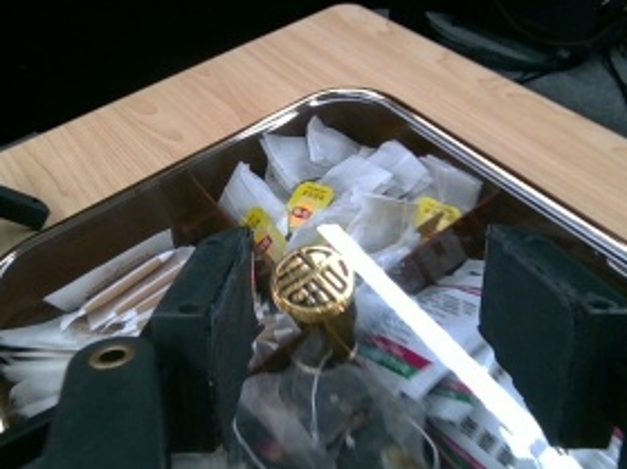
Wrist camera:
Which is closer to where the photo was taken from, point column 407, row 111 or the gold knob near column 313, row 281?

Comparing point column 407, row 111 and the gold knob near column 313, row 281, the smaller distance from the camera belongs to the gold knob near column 313, row 281.

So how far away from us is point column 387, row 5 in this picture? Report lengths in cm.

Measured from the camera, point column 387, row 5 is 147.7 cm away.

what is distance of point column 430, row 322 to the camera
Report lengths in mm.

Relative to the camera, point column 430, row 322 sits at a depth of 227 mm.

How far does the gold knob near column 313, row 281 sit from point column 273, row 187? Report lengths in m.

In the real scene, point column 273, row 187 and the gold knob near column 313, row 281 are separated by 0.118 m, point to point.

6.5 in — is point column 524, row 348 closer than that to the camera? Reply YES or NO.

YES.

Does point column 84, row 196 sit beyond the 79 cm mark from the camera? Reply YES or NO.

NO.

